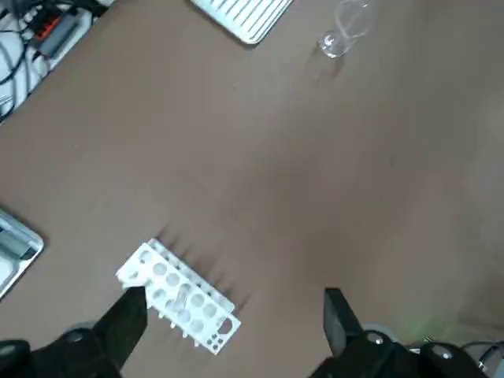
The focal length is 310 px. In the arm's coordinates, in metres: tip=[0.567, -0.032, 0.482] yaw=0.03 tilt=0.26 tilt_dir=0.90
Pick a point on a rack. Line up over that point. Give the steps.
Rack: pixel (182, 298)
Where the gripper would land: (214, 233)
Gap right in the picture ≈ -0.056 m
Gap up in the picture ≈ -0.104 m
Picture right, in the arm's axes = (cos(yaw), sin(yaw)) = (cos(0.03), sin(0.03)) = (1.000, 0.030)
Picture up, in the arm's axes = (-sin(yaw), cos(yaw)) = (-0.030, 1.000)
Move = gap right × picture right + gap up × picture up = -0.056 × (1.000, 0.030) + (-0.104) × (-0.030, 1.000) = (-0.053, -0.106) m
Target = tip + move = (0.567, -0.032) + (-0.053, -0.106) = (0.514, -0.138) m
Distance to move = √((-0.053)² + (-0.106)²) = 0.119 m
Lined up to begin with (within 0.02 m)? 0.119 ≥ 0.02, so no
